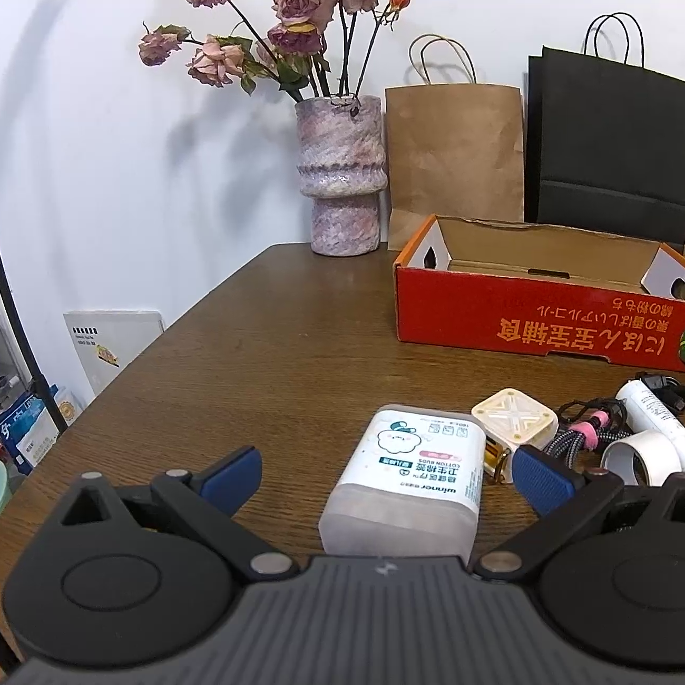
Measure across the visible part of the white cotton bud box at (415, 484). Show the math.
True span ≈ 6.2 cm
Endpoints: (340, 477), (480, 491)
Span in the image = sqrt((480 - 340)^2 + (491 - 477)^2) = 141 px
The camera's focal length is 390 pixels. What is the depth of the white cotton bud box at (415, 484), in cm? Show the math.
Depth = focal length * true span / span in the image = 390 * 6.2 / 141 = 17.1 cm
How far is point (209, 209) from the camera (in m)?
0.68
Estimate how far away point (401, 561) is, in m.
0.06
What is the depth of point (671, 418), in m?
0.20
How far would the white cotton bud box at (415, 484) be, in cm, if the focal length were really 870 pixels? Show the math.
Depth = focal length * true span / span in the image = 870 * 6.2 / 141 = 38.3 cm
